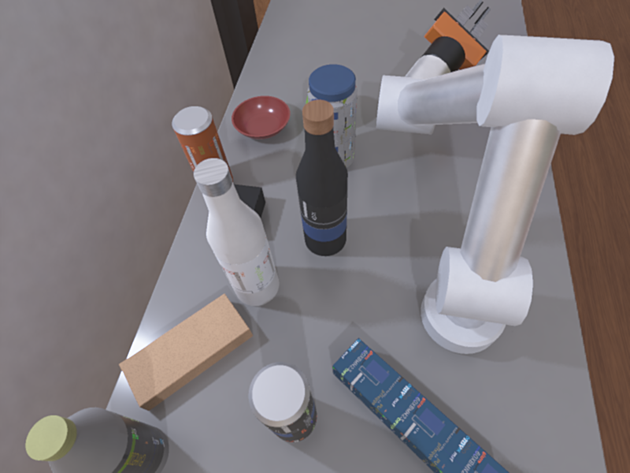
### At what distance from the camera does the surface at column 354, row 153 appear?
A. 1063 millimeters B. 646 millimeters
B

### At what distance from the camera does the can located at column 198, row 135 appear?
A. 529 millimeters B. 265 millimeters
A

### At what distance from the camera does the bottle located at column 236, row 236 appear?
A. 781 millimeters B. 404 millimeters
B

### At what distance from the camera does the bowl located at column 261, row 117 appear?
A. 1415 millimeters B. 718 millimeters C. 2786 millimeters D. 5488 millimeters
B

